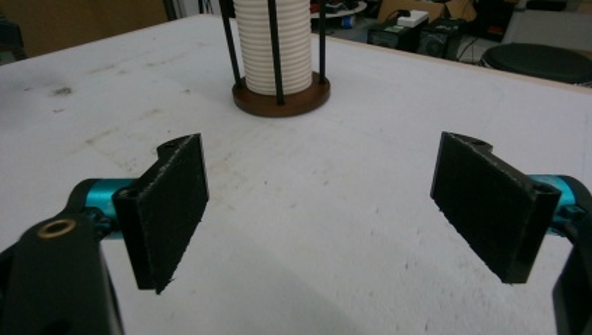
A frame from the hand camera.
Prompt: Looking at this photo, what's the depth of the point at [83, 67]? Answer in a sentence.
Response: The estimated depth of the point at [83, 67] from the camera is 0.430 metres.

Prompt: Looking at this photo, what's the depth of the point at [147, 151]? Answer in a sentence.
Response: The estimated depth of the point at [147, 151] from the camera is 0.261 metres.

Prompt: Looking at this photo, what's the depth of the point at [507, 126]? Answer in a sentence.
Response: The estimated depth of the point at [507, 126] from the camera is 0.267 metres.

Prompt: Looking at this photo, what's the depth of the point at [240, 211]? Answer in a sentence.
Response: The estimated depth of the point at [240, 211] from the camera is 0.203 metres.

Prompt: Looking at this photo, what's the depth of the point at [212, 179]? Answer in a sentence.
Response: The estimated depth of the point at [212, 179] from the camera is 0.229 metres.

Prompt: Looking at this photo, what's the depth of the point at [427, 28]? Answer in a sentence.
Response: The estimated depth of the point at [427, 28] from the camera is 1.525 metres.

Prompt: Depth of the point at [507, 46] from the viewer? Answer in a sentence.
Response: The point at [507, 46] appears at a camera distance of 1.041 metres.

